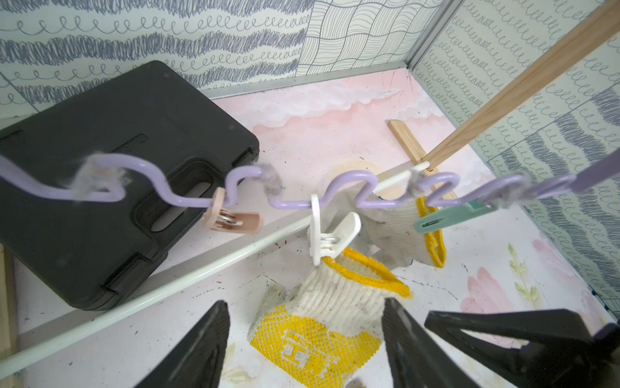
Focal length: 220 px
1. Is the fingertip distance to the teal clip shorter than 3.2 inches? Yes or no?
No.
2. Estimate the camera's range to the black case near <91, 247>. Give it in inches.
7.5 inches.
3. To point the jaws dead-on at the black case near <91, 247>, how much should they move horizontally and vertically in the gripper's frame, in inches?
Left 7.4 inches, then down 1.6 inches.
